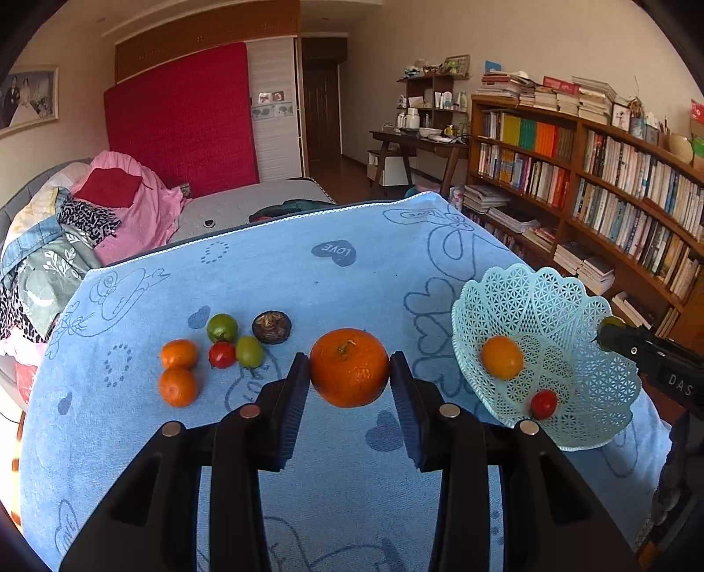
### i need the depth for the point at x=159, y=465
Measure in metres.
roughly 0.05 m

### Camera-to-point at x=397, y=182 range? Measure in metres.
roughly 2.78 m

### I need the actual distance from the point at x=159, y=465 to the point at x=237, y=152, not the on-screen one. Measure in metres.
roughly 3.09 m

